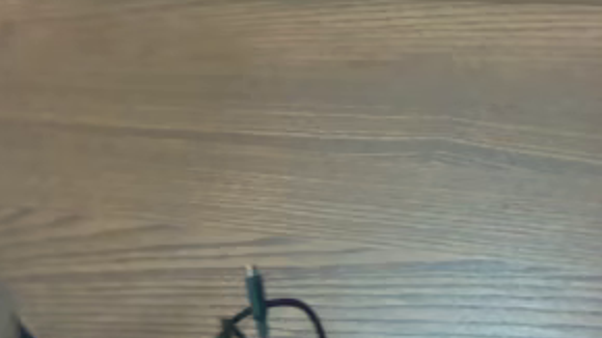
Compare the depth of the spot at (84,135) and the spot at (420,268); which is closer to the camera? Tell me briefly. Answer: The spot at (420,268).
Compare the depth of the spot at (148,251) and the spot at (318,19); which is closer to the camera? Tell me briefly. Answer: The spot at (148,251).
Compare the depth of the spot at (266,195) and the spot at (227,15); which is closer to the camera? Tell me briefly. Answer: The spot at (266,195).
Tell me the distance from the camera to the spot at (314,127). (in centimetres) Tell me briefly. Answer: That's 59.5 cm.
